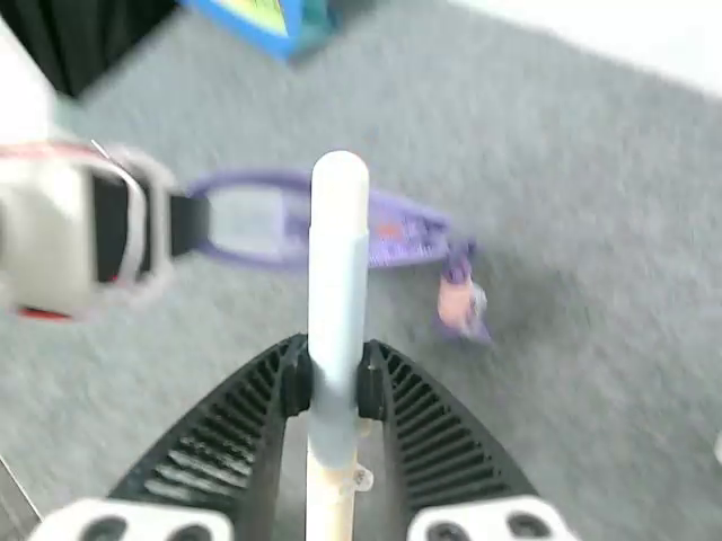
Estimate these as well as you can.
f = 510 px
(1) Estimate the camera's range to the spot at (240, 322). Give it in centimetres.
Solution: I'd say 43.3 centimetres.
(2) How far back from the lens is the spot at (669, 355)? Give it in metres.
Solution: Maybe 0.344 metres.
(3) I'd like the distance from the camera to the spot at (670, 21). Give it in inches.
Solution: It's roughly 15.8 inches from the lens.
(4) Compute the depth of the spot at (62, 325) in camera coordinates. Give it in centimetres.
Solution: I'd estimate 47.4 centimetres.
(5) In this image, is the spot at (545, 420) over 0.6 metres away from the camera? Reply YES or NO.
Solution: NO
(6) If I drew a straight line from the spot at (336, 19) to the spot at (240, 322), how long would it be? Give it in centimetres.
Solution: It's about 39.0 centimetres.
